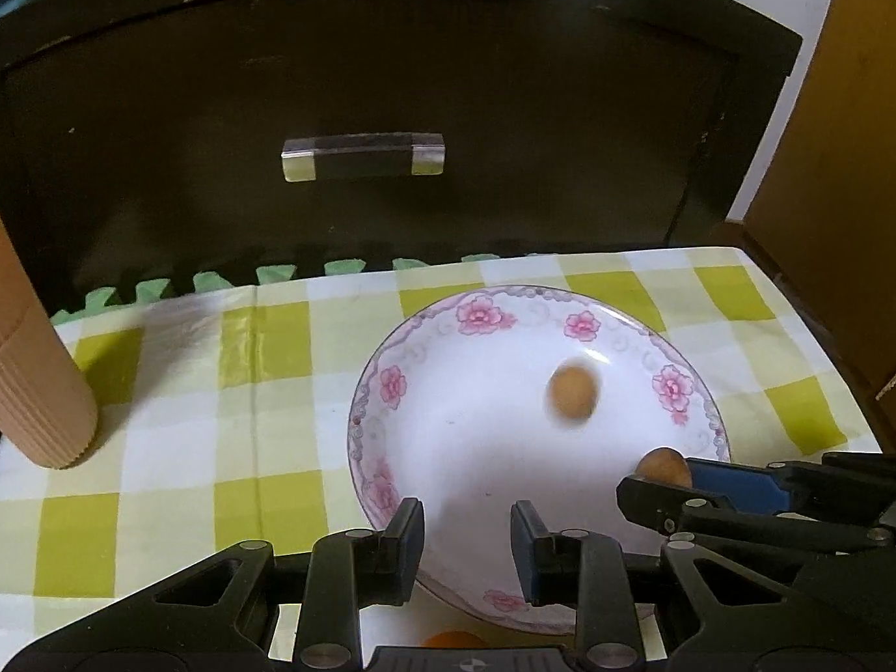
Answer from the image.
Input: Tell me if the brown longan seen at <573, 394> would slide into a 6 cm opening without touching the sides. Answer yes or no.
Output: yes
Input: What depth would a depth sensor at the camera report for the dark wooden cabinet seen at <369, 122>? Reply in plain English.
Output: Seen from the camera, the dark wooden cabinet seen at <369, 122> lies at a depth of 23.6 cm.
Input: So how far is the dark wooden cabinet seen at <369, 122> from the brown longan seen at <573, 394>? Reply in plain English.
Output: The real-world distance between the dark wooden cabinet seen at <369, 122> and the brown longan seen at <573, 394> is approximately 18.8 cm.
